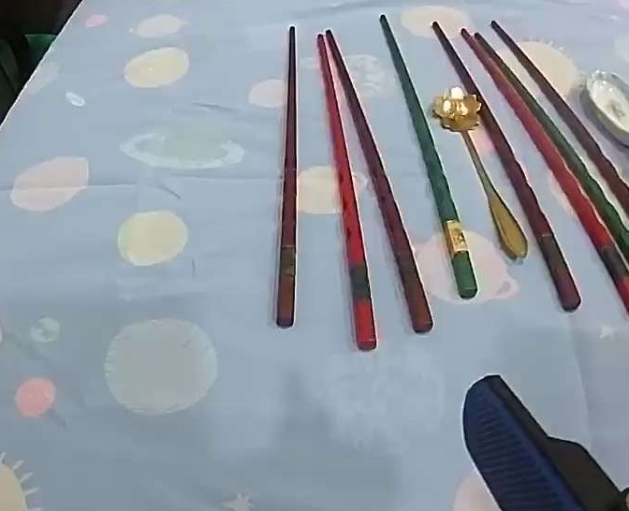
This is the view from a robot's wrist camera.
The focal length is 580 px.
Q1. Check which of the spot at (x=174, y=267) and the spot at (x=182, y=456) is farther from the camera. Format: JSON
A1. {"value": "spot at (x=174, y=267)"}

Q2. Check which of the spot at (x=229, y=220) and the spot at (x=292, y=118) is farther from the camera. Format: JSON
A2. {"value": "spot at (x=292, y=118)"}

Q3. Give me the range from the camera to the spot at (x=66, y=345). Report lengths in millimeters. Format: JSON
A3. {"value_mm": 241}

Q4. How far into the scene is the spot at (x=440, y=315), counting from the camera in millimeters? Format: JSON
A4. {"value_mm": 246}

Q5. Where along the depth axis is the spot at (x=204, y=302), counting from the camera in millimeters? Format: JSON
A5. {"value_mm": 255}

